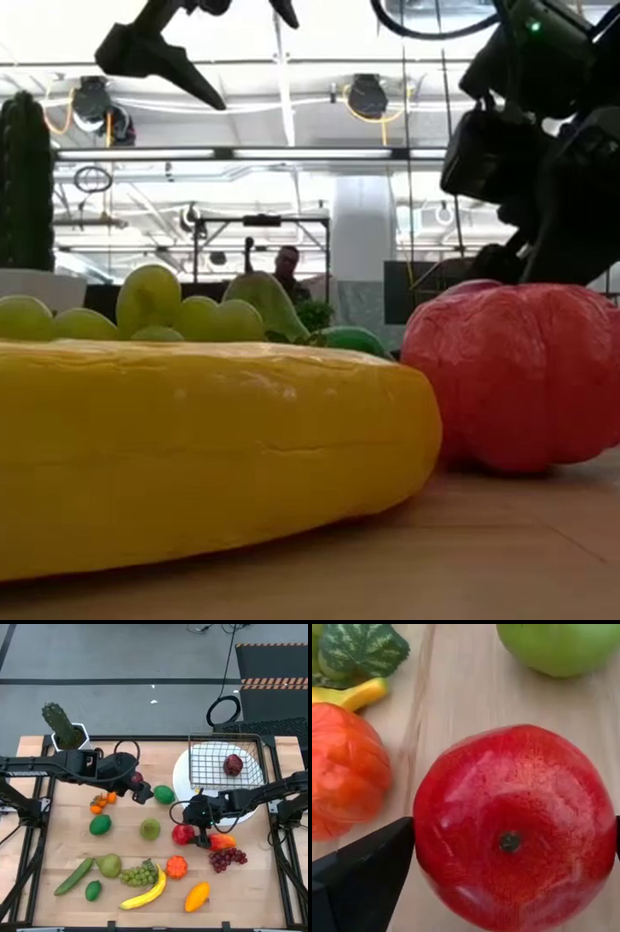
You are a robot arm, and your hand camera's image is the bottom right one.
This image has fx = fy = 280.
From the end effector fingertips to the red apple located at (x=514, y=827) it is 2.8 cm.
